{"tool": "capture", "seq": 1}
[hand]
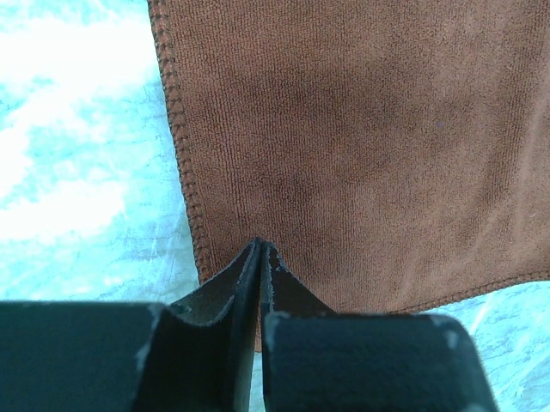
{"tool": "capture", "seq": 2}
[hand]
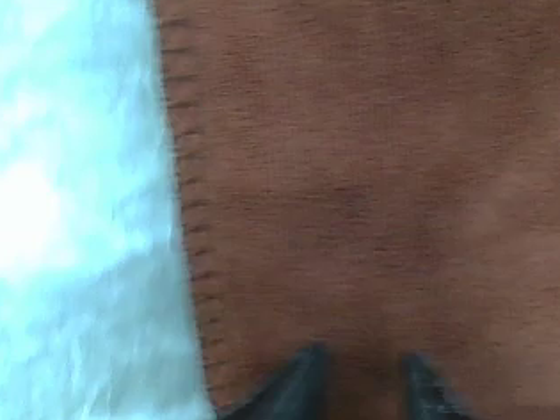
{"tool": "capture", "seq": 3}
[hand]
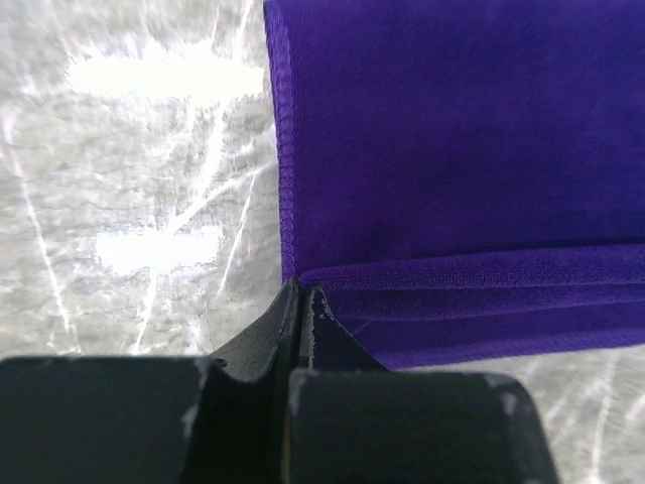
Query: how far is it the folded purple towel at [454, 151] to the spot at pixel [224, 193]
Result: About 0.103 meters
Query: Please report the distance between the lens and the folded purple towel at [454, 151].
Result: About 0.173 meters
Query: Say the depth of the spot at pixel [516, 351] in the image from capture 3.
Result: About 0.202 meters
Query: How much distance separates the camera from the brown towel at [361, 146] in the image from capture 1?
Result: About 0.149 meters
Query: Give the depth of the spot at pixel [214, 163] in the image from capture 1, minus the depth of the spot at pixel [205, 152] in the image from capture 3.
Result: -0.033 meters
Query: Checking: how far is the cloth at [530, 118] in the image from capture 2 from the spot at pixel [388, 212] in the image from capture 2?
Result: About 0.035 meters
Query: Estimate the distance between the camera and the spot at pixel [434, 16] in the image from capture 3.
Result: About 0.157 meters
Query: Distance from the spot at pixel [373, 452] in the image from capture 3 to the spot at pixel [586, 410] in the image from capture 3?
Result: About 0.266 meters
